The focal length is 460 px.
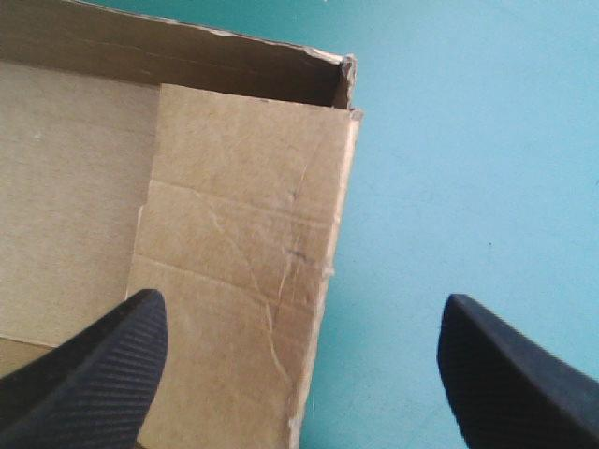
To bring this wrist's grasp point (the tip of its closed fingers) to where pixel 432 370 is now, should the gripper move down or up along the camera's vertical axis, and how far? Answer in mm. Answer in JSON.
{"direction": "down", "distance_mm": 75}

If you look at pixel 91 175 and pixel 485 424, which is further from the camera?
pixel 91 175

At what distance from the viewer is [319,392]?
297mm

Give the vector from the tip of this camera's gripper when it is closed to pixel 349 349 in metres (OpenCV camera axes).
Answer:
(0.032, 0.063, 0.179)

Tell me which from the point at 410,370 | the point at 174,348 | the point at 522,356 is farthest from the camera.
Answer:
the point at 410,370

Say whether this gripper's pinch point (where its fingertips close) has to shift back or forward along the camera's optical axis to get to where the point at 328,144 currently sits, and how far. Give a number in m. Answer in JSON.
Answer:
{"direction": "forward", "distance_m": 0.074}

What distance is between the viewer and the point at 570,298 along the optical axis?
0.988 ft

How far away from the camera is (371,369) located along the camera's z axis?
0.979ft

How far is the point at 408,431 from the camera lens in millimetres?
292

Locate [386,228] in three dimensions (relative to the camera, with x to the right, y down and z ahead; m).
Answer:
(0.059, 0.017, 0.313)

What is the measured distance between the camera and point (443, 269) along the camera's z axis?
12.08 inches

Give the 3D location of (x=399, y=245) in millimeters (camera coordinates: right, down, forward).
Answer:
(68, 29, 310)

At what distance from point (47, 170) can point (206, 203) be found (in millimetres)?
155

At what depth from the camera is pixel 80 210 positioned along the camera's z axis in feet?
0.99

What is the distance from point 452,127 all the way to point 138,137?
0.21 m

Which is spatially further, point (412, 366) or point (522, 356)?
point (412, 366)

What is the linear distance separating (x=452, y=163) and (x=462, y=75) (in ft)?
0.21

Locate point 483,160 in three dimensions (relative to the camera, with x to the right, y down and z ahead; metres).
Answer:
(0.126, -0.029, 0.318)

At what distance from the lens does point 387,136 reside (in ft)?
1.06

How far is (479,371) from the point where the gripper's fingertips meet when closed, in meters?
0.04

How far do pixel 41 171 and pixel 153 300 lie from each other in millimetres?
238

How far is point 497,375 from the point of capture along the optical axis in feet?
0.30

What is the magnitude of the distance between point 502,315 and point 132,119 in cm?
27.2

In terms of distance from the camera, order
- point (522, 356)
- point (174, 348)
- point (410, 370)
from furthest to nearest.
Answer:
point (410, 370), point (174, 348), point (522, 356)

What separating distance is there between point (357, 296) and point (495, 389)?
0.705 feet

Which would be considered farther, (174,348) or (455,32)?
(455,32)

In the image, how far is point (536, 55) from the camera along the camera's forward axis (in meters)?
0.33
